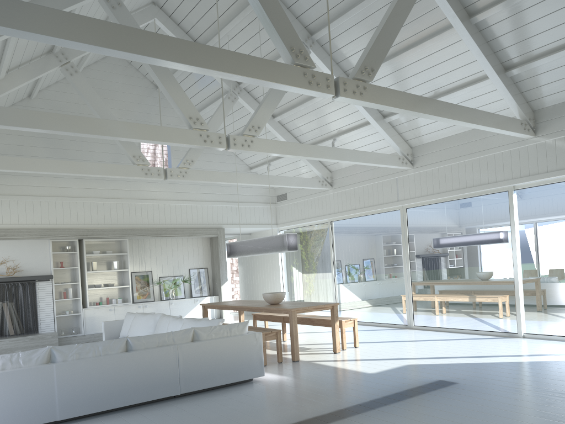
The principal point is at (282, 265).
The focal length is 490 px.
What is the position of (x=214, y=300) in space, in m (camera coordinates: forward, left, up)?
(11.91, 1.66, -0.86)

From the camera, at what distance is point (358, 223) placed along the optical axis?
10544 millimetres

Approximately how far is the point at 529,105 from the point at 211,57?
17.6 ft

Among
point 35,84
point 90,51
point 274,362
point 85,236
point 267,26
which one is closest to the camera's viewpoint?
point 90,51

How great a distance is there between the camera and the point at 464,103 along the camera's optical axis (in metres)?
7.80

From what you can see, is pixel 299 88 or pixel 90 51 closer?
pixel 90 51

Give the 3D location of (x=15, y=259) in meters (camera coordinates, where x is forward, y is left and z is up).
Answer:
(9.49, 5.20, 0.11)

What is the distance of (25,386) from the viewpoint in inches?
172

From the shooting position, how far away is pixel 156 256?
1140cm

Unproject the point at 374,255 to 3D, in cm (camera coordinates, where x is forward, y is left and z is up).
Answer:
(1021, -194, 20)

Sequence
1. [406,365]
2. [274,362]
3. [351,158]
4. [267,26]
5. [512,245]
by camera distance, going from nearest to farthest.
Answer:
[267,26] < [406,365] < [274,362] < [512,245] < [351,158]

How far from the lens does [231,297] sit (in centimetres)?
1563

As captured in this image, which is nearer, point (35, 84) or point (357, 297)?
point (35, 84)

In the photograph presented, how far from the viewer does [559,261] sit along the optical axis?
7238 mm

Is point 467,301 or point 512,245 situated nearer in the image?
point 512,245

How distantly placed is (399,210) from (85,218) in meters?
6.45

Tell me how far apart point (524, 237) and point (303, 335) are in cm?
430

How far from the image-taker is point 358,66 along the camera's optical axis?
17.3ft

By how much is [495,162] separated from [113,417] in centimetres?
679

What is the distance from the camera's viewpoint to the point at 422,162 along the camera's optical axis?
907 centimetres

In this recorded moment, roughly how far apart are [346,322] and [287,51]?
430cm

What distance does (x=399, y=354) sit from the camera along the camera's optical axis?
700 cm

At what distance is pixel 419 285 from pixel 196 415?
591 cm
